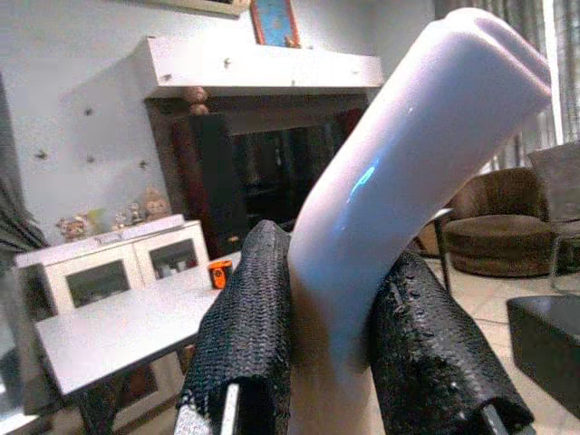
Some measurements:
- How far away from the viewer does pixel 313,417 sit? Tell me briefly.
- It's roughly 8.3 cm from the lens.
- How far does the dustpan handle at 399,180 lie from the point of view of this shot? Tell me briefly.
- The depth is 6.6 cm.
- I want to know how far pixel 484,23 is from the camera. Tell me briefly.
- Estimated at 6.3 cm.
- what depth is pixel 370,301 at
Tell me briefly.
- That's 7.1 cm.
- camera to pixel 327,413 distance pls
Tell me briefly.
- It's 8.2 cm away.
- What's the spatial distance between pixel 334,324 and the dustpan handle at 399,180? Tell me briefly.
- I'd say 3.1 cm.
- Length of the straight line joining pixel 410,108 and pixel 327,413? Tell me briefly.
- 6.7 cm
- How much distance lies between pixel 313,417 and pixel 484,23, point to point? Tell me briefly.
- Just about 8.7 cm.
